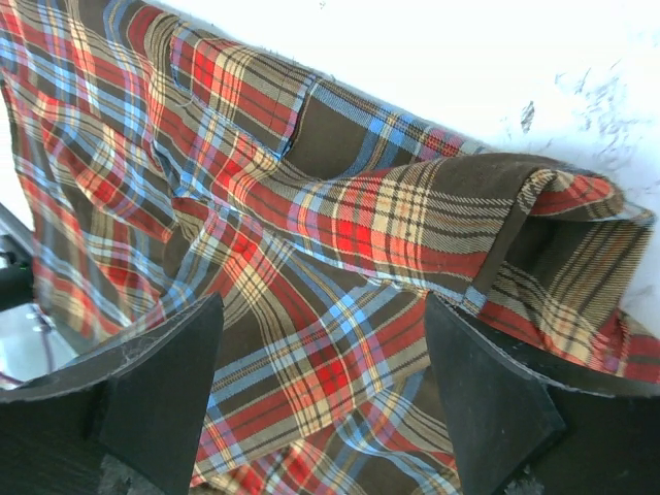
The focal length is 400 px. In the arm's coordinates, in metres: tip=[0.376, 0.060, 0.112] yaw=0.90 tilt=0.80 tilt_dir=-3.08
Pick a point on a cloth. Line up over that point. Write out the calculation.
Cloth: pixel (193, 165)
Where the gripper would land: (385, 265)
Gap right in the image ≈ -0.159 m
Gap up in the image ≈ 0.037 m
Image right, in the arm's axes = (cos(yaw), sin(yaw)) = (cos(0.90), sin(0.90)) = (0.622, 0.783)
Image up, in the arm's axes = (-sin(yaw), cos(yaw)) = (-0.783, 0.622)
Move = gap right × image right + gap up × image up = -0.159 × (0.622, 0.783) + 0.037 × (-0.783, 0.622) = (-0.128, -0.101) m
New position = tip + move = (0.376, 0.060) + (-0.128, -0.101) = (0.248, -0.041) m
Length of the move = √((-0.128)² + (-0.101)²) = 0.163 m
Lined up before the move (within 0.02 m)? 0.163 ≥ 0.02, so no
